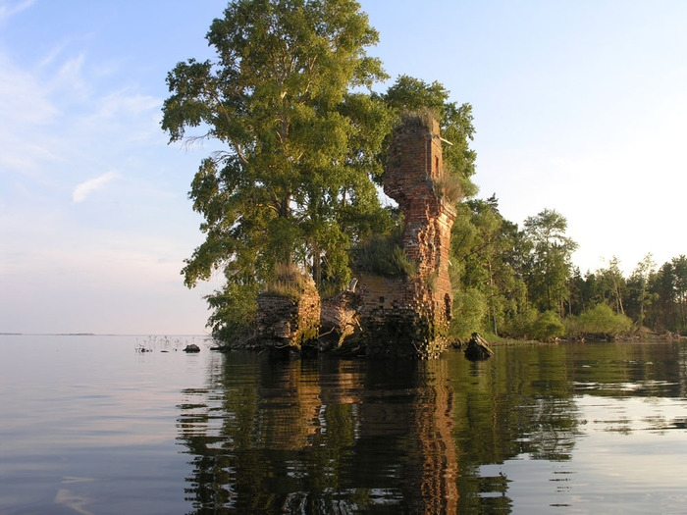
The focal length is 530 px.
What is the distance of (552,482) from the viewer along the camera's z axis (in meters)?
3.09

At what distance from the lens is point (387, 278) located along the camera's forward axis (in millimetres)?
16312

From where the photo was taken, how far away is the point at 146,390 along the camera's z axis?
860 cm

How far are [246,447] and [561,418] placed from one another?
3.17 m

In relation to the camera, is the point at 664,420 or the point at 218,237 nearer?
the point at 664,420

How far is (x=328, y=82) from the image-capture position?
81.6 feet

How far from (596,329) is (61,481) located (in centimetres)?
5688

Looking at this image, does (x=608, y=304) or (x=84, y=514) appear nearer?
(x=84, y=514)

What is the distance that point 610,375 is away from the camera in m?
10.8

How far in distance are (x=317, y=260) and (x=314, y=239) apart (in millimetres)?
2145

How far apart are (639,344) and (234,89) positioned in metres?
30.0

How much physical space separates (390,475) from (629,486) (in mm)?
1344

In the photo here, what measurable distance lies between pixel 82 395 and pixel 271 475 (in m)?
5.92

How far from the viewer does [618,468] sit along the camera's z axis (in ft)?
11.1

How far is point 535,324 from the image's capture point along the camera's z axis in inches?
1930

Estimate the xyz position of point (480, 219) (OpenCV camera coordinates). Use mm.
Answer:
(9226, -2579, 36031)

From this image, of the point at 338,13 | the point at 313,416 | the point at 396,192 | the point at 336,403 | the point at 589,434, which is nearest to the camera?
the point at 589,434

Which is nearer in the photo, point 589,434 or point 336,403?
point 589,434

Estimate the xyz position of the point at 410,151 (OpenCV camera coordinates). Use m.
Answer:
(2.04, -3.22, 16.25)

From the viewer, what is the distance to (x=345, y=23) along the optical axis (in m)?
26.0

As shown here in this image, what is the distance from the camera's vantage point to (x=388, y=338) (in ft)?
53.2

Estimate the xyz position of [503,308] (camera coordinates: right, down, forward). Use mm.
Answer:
(15024, 4778, 50062)

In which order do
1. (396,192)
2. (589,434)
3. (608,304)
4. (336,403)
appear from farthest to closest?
(608,304)
(396,192)
(336,403)
(589,434)
